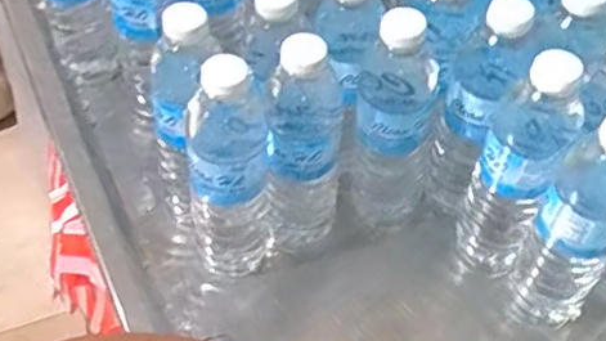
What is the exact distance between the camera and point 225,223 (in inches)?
25.21

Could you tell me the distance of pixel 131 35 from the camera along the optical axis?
72.5 cm

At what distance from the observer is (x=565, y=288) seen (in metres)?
0.582

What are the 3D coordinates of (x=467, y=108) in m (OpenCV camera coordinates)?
(0.127, -0.046, 0.597)

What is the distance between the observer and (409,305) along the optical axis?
2.116ft

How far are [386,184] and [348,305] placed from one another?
113mm

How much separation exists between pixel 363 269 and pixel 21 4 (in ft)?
1.938

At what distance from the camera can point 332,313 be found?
64.9 centimetres

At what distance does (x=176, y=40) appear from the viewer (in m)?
0.544

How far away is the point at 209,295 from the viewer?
64.1 centimetres

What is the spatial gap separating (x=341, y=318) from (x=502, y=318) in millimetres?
133

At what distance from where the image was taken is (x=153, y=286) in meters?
0.648

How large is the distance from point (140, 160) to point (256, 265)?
17.0 centimetres

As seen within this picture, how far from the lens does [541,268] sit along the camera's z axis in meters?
0.589

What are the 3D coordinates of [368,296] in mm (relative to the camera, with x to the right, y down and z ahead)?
(57, 111, 653)

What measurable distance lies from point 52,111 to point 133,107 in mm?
82

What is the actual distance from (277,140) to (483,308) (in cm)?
22.6

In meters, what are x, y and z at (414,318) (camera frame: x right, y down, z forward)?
(0.095, 0.127, 0.638)
